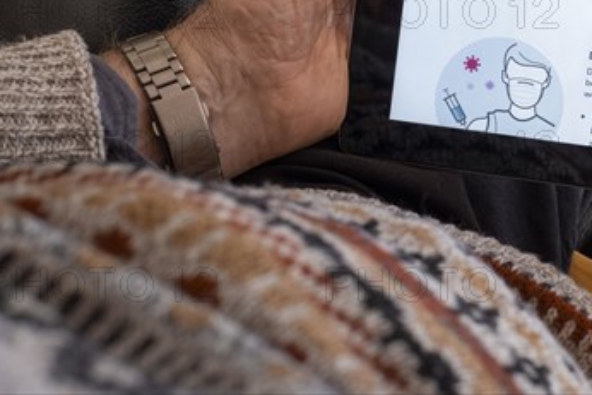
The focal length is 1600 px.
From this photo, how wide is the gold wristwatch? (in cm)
2.4 cm.

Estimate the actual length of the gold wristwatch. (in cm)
7.0 cm.

